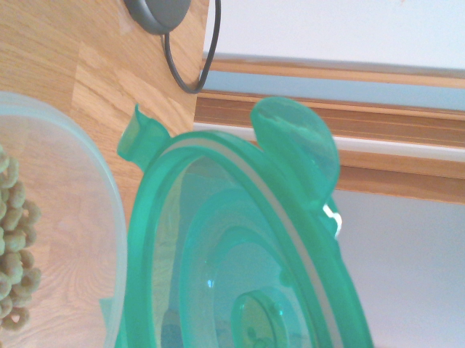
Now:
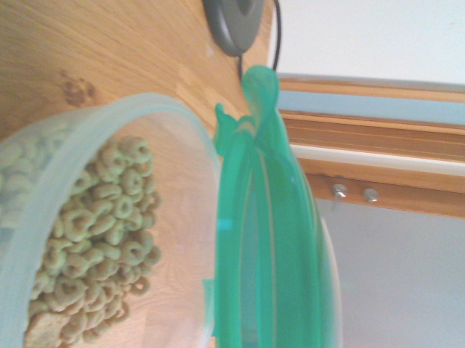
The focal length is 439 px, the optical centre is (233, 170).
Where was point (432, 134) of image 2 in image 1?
[380, 116]
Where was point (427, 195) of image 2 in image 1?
[374, 176]
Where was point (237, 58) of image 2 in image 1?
[162, 36]
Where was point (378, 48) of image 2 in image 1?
[326, 29]
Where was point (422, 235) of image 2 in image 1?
[369, 215]
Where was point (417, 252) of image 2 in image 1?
[364, 232]
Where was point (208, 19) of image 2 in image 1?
out of view
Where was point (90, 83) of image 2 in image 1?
out of view
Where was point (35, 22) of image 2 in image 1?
out of view
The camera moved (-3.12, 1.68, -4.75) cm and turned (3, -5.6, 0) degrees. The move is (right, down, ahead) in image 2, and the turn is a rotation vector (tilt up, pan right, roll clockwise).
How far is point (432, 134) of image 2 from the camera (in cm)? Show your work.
Match in image 1: (380, 116)
Lens distortion: small
Corrected for the turn = (380, 116) rotated by (-3, 5.6, 0) degrees = (429, 138)
Parallax in y = 138 − 134 = 4 px, too small to triangulate
Depth ≈ 174.0 cm
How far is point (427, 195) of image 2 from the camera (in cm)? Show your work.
Match in image 1: (374, 176)
Lens distortion: small
Corrected for the turn = (374, 176) rotated by (-3, 5.6, 0) degrees = (423, 200)
Parallax in y = 200 − 195 = 5 px, too small to triangulate
Depth ≈ 193.1 cm
